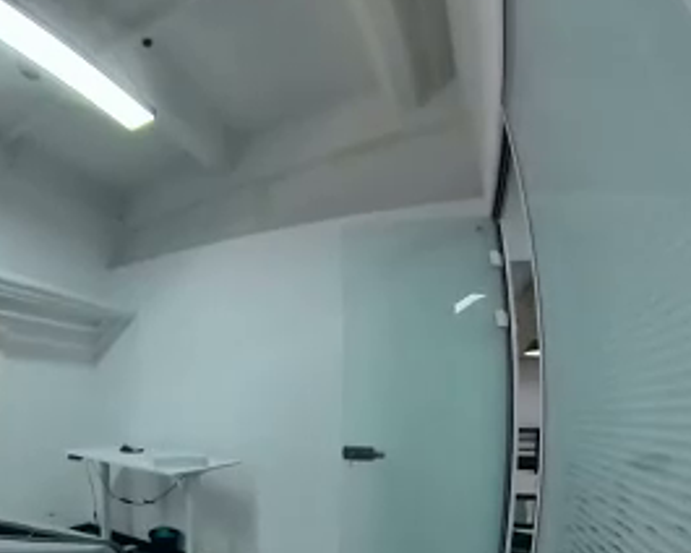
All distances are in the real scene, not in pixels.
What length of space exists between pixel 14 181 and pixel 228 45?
1921 millimetres

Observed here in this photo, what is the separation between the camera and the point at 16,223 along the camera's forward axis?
2472 mm

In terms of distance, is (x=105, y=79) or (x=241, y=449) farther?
(x=241, y=449)

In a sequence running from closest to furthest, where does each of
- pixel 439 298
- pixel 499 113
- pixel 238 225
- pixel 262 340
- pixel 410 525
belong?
1. pixel 499 113
2. pixel 410 525
3. pixel 439 298
4. pixel 262 340
5. pixel 238 225

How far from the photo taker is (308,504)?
2.176m

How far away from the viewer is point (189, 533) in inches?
72.95

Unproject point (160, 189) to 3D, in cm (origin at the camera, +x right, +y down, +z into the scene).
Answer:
(-164.1, -87.2, 345.2)

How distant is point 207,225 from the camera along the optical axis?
3140 millimetres

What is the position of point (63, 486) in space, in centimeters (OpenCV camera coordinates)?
(-229.8, 166.9, 238.8)

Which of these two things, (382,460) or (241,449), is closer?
(382,460)

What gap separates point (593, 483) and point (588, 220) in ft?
1.816

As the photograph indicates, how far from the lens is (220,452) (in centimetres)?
243.6

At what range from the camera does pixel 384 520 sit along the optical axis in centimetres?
194.1

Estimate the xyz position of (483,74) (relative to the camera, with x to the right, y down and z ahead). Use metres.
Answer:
(0.610, -0.873, 1.745)

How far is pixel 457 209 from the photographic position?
253.4cm

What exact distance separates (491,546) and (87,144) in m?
3.997

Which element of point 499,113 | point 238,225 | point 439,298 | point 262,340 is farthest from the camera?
point 238,225

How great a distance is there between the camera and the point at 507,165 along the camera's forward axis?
1911 mm

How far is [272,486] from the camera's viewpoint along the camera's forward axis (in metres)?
2.269

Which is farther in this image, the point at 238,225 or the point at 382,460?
the point at 238,225

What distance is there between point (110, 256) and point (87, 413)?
59.37 inches

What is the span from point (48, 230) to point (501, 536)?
3874mm

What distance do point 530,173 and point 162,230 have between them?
9.503ft
